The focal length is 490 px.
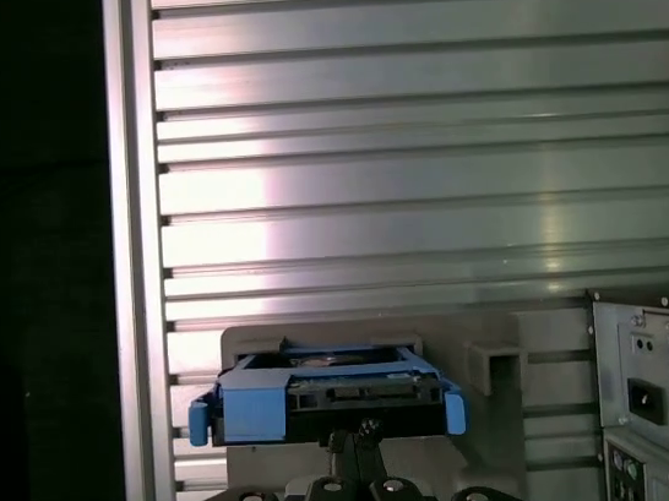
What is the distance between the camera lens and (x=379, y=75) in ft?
1.209

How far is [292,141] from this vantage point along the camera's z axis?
366mm

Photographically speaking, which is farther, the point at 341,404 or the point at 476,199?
the point at 476,199

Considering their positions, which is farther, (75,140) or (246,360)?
(75,140)

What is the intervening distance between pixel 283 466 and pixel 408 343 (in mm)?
130

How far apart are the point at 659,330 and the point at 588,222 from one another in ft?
0.314

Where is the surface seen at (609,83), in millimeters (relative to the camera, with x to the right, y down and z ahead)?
(208, -126, 370)

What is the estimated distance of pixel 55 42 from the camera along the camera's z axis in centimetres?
120.8

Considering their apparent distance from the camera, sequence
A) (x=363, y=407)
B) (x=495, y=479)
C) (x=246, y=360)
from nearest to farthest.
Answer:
(x=363, y=407) → (x=246, y=360) → (x=495, y=479)

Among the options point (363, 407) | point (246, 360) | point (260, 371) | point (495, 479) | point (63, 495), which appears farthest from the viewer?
point (63, 495)

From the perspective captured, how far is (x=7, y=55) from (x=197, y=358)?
4.113 feet

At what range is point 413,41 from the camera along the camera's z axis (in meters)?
0.370

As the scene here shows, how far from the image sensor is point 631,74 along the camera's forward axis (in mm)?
371

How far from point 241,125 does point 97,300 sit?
0.975 m

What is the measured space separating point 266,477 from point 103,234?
100.3cm

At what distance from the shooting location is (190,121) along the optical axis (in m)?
0.367

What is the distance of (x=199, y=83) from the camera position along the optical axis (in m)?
0.368

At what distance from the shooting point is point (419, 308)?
361mm

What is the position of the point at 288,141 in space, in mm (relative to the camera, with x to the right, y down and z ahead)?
(-35, -82, 366)

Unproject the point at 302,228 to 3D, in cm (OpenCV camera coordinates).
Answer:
(-2.4, -1.6, 36.3)

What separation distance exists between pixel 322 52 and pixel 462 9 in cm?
11.1

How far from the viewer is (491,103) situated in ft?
1.210

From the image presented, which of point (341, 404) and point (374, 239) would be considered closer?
point (341, 404)
